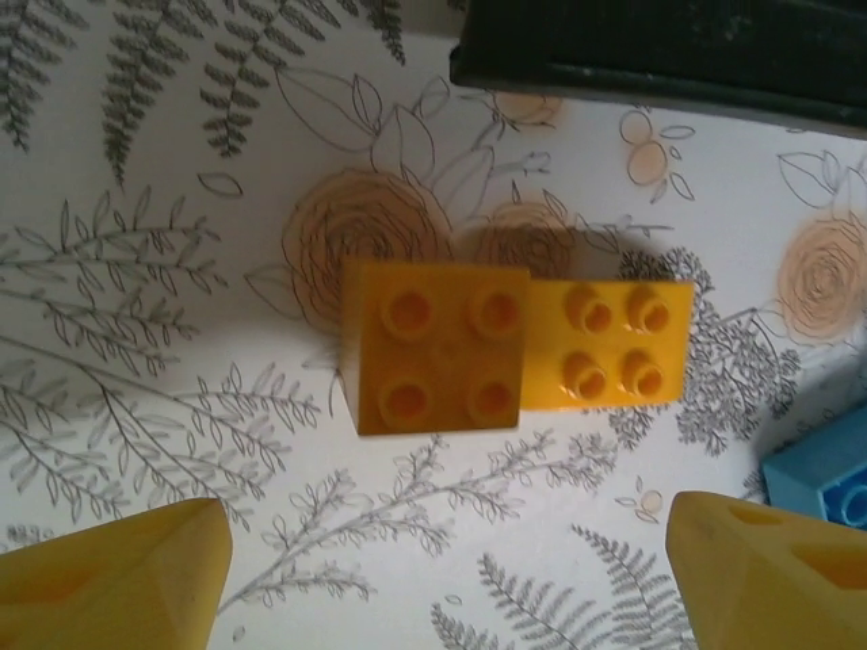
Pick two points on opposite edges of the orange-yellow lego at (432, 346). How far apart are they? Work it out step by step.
Real span ≈ 3.0 cm
Endpoints: (428, 430), (437, 264)
Span in pixels = √((437 - 428)² + (430 - 264)²) = 166 px
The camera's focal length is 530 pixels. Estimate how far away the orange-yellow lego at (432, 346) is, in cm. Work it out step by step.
Distance from the camera = focal length · real span / span in pixels = 530 · 3.0 / 166 = 9.6 cm
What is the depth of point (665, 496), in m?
0.17
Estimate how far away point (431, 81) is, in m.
0.12
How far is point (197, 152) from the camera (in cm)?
11.5
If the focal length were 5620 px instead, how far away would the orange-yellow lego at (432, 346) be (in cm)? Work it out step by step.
Distance from the camera = focal length · real span / span in pixels = 5620 · 3.0 / 166 = 101.6 cm
